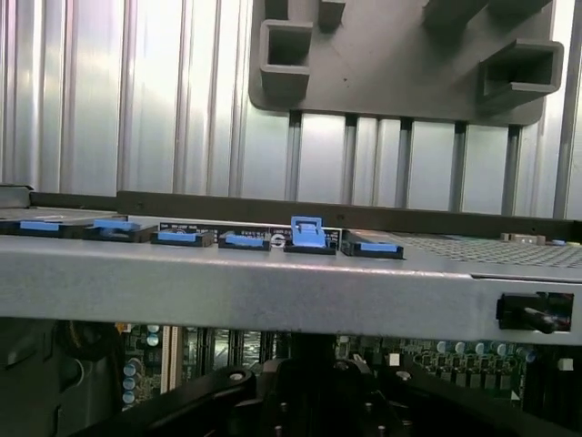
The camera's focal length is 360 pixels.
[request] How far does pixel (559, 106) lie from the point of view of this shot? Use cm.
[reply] It's about 25.8cm away.
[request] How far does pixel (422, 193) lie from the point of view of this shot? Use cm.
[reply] It's about 25.7cm away.
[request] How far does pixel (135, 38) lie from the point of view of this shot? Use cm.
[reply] It's about 24.5cm away.
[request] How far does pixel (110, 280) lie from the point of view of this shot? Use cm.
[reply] It's about 8.5cm away.
